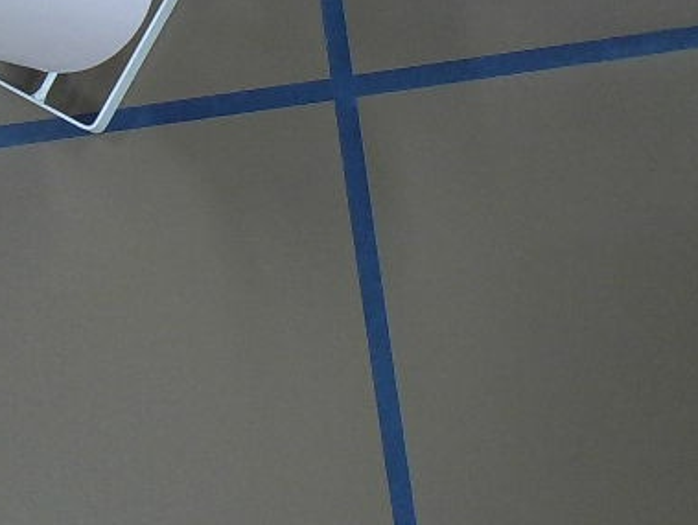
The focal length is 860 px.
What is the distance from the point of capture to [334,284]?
15.06 inches

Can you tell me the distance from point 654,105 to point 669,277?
76mm

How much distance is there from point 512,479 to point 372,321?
9.4 centimetres

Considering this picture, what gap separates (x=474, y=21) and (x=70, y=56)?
184 millimetres

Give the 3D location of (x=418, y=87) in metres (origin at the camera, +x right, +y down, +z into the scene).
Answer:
(0.031, -0.078, 0.381)

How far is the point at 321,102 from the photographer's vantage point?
0.38 m

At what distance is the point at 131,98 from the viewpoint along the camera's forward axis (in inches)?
14.84

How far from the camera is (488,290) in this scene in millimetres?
385

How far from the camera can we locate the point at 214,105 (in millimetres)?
378

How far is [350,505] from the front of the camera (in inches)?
15.19

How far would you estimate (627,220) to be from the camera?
386mm

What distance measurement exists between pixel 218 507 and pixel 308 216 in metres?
0.14

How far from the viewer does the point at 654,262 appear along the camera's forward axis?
387 millimetres

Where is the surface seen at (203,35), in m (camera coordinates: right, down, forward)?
(-0.065, -0.101, 0.377)

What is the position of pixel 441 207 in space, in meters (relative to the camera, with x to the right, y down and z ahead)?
(0.041, -0.025, 0.383)

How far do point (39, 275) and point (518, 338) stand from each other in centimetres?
21.5

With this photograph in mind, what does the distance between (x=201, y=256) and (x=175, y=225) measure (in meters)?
0.02

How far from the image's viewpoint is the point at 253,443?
383mm
